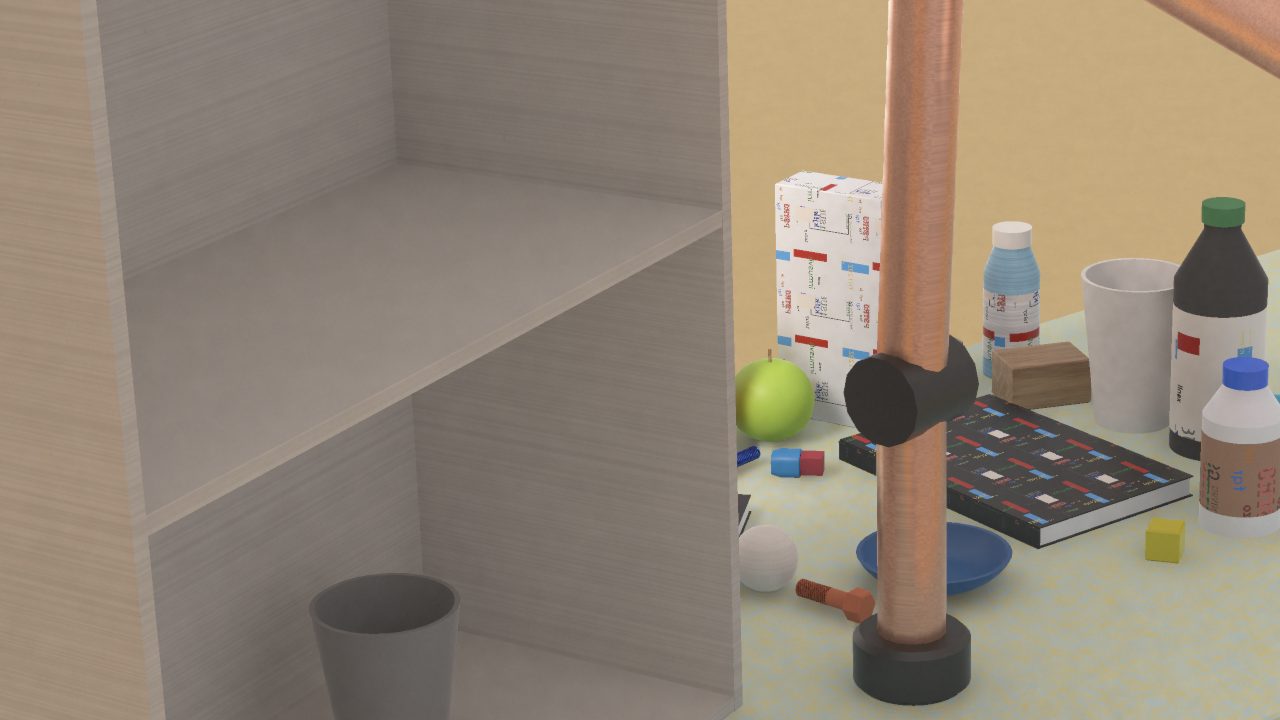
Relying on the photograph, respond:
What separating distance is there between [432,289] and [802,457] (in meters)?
0.608

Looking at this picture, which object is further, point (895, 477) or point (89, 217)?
point (895, 477)

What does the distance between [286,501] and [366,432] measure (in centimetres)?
8.1

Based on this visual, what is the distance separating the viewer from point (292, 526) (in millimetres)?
1741

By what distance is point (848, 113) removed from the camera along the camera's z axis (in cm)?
651.0

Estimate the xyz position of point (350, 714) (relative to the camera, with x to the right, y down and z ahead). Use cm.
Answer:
(-16.3, 20.0, 167.4)

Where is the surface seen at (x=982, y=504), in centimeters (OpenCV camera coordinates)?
(23.2, 9.8, 201.6)

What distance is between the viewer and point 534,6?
1.687m

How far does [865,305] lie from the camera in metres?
2.159

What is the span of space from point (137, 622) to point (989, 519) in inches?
33.94

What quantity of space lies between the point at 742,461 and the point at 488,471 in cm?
34.8

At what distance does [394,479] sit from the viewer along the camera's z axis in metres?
1.823

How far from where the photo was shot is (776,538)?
6.266 feet

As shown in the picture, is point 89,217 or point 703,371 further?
point 703,371

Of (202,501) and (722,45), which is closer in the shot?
(202,501)

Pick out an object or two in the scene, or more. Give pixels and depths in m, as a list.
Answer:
- book [1038,474]: 2.061 m
- plug [797,462]: 2.101 m

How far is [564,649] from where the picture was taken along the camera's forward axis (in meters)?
1.824

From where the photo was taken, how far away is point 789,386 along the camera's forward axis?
2148 mm
